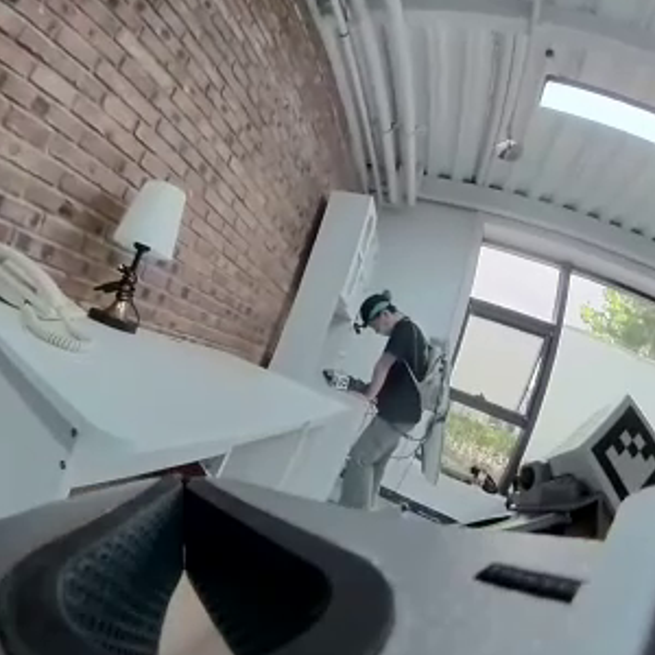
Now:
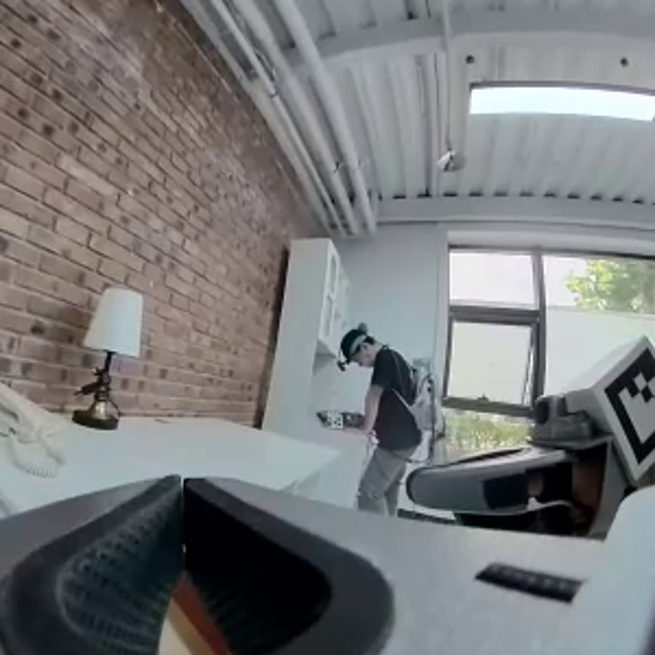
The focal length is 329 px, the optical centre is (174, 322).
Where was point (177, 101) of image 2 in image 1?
[248, 11]
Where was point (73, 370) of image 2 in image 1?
[95, 264]
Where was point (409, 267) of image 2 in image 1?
[439, 250]
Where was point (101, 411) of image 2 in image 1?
[121, 311]
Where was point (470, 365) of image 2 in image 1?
[476, 362]
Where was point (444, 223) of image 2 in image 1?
[483, 214]
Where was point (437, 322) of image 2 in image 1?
[455, 311]
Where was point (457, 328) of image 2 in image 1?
[472, 323]
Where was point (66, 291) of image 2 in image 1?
[103, 176]
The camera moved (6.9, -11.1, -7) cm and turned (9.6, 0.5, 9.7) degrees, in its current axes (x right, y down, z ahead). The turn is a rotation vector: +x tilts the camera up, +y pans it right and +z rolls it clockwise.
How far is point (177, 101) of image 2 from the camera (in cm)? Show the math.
In image 1: (248, 11)
Lens distortion: too large to triangulate
Estimated depth ≈ 120.0 cm
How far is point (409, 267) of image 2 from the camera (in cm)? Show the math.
In image 1: (439, 250)
Lens distortion: too large to triangulate
Estimated depth ≈ 264.2 cm
